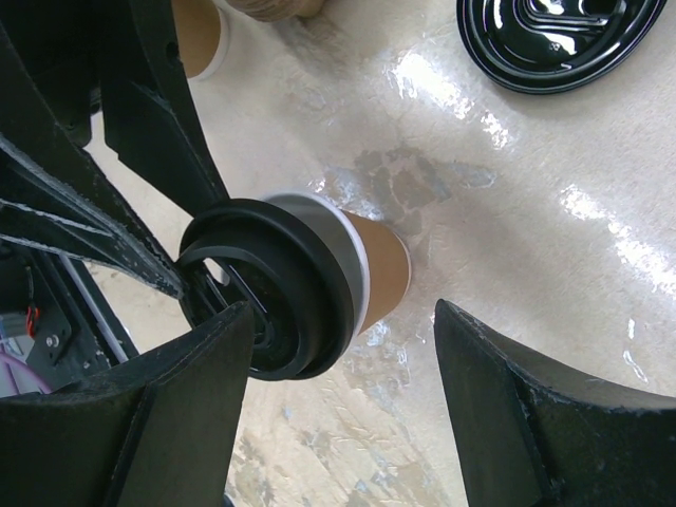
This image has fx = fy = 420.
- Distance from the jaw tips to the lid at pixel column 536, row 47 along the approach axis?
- approximately 13.1 centimetres
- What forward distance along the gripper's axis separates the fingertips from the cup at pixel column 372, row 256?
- approximately 4.4 centimetres
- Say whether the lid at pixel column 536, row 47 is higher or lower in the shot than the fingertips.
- higher
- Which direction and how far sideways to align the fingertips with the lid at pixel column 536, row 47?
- right 9.6 centimetres
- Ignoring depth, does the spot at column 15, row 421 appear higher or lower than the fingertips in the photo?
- lower
